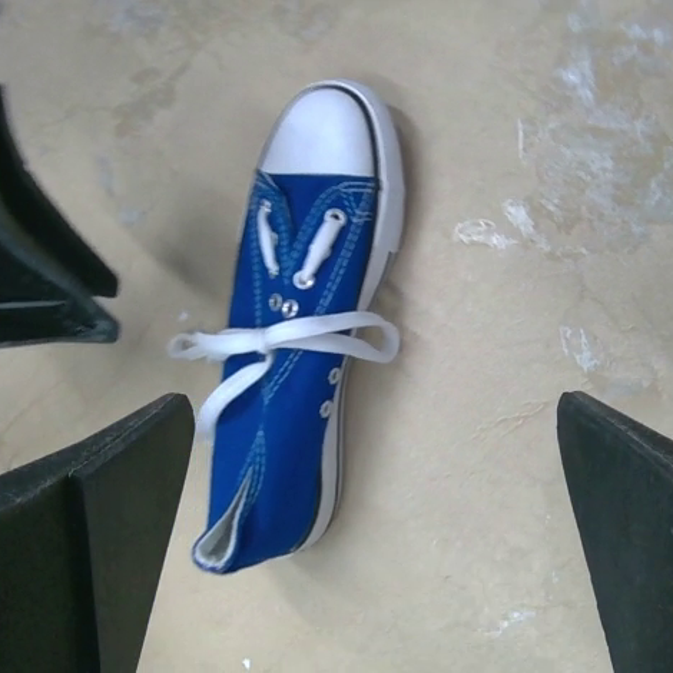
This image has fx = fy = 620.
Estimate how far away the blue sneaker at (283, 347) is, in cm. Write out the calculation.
True size ≈ 24.0 cm
Opposite edges: (199, 564), (380, 100)
Size in pixels = √((380 − 199)² + (564 − 100)²) = 498 px
Distance from the camera = focal length × true size / size in pixels = 620 × 24.0 / 498 = 29.9 cm
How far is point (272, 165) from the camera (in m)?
0.33
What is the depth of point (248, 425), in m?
0.31
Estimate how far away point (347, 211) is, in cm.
30.5
